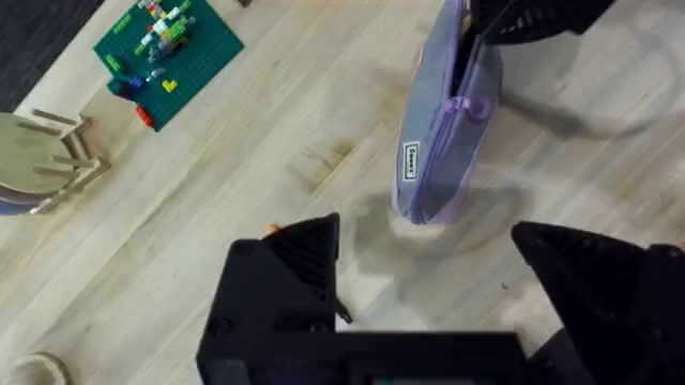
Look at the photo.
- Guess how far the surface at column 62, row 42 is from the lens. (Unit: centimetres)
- 159.1 centimetres.
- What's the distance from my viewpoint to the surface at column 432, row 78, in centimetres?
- 36.5 centimetres.
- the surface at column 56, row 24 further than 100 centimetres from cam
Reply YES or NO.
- YES.
